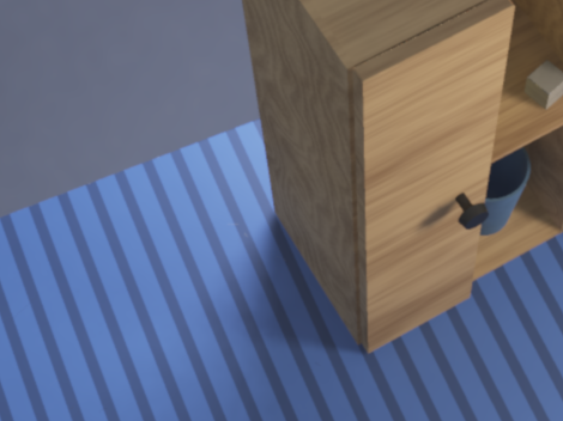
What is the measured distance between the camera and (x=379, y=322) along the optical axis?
1.332 m

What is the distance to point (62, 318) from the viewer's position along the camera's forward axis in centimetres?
143.5

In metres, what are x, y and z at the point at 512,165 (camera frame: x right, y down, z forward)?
(0.239, -0.047, 1.400)

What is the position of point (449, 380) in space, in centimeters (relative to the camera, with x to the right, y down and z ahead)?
(17.1, 17.4, 137.6)

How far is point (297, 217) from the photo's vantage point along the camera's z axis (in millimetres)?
1365

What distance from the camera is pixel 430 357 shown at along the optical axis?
4.557 ft

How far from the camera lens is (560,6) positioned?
1.177 metres

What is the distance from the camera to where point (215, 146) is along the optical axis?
1517mm

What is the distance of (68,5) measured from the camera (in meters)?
2.688

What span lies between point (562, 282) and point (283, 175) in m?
0.326

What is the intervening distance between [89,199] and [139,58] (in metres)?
1.161

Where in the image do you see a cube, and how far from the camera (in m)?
(546, 84), 1.187 m

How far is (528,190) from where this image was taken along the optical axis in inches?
57.51
